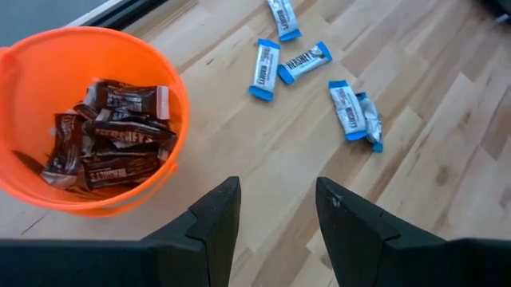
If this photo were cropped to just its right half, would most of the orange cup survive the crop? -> no
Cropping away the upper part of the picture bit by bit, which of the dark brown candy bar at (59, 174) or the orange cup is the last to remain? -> the dark brown candy bar
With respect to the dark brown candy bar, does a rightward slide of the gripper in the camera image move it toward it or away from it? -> away from it
